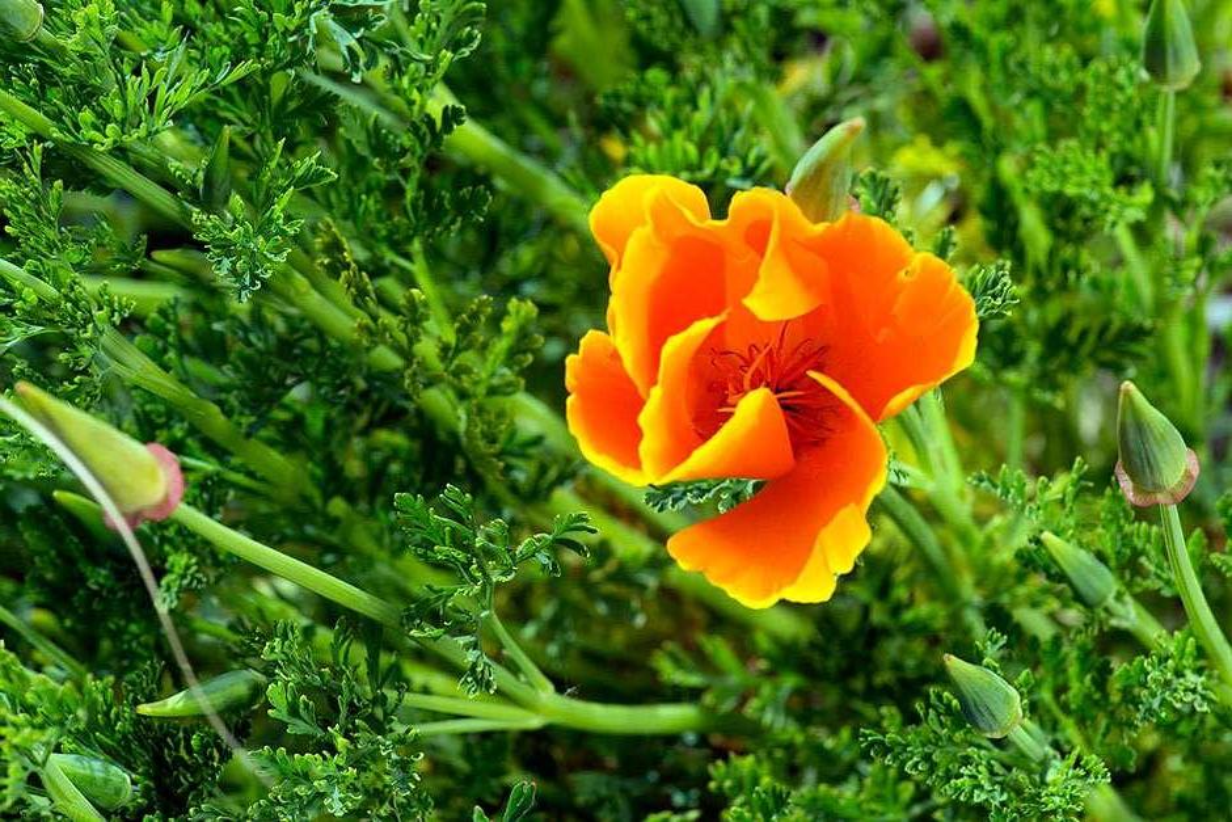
The orange poppy flower located at (762,372) lies at roughly 0.285 meters from the camera.
A grasp on the orange poppy flower located at (762,372) requires a jaw opening of about 0.053 meters.
The physical width of the slender stalk located at (454,650) comes out to 0.003 meters.
The orange poppy flower located at (762,372) lies at a distance from the flower petal located at (796,518) of about 0.021 meters.
